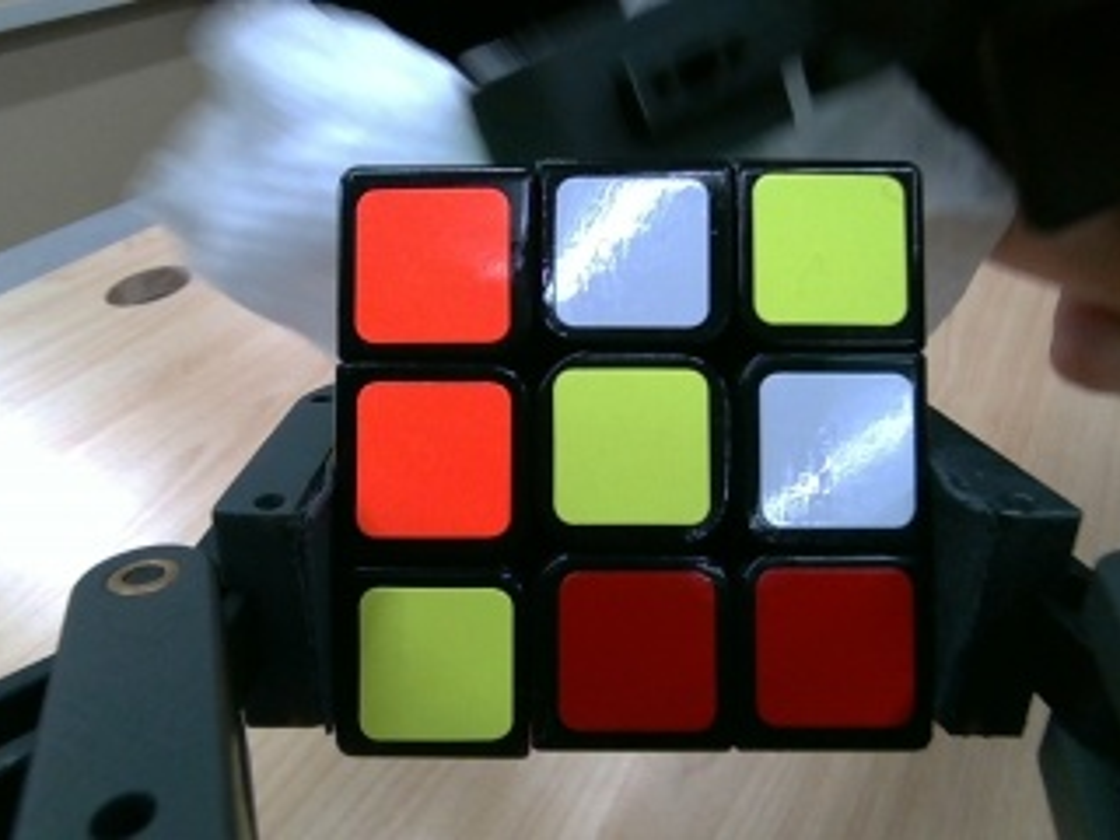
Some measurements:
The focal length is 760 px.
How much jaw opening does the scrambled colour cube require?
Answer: 0.060 meters
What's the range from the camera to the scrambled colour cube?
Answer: 0.077 meters
